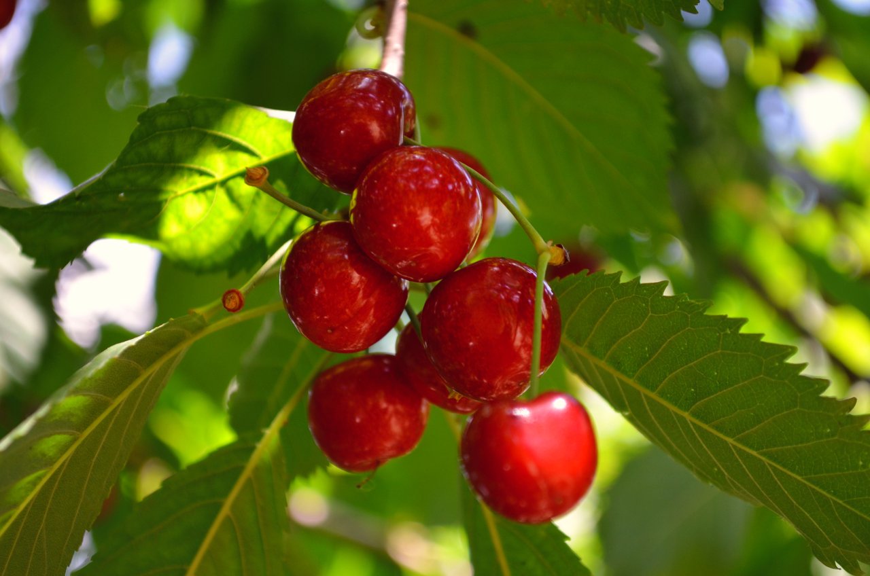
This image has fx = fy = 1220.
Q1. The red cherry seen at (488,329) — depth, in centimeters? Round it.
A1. 19 cm or so.

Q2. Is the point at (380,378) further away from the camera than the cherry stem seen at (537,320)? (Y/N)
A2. Y

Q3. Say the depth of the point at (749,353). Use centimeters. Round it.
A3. The depth is 21 cm.

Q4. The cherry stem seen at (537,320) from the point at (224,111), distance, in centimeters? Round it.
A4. Around 8 cm, point to point.

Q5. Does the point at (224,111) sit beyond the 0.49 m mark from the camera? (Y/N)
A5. N

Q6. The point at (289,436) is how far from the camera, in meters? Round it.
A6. Its depth is about 0.27 m.

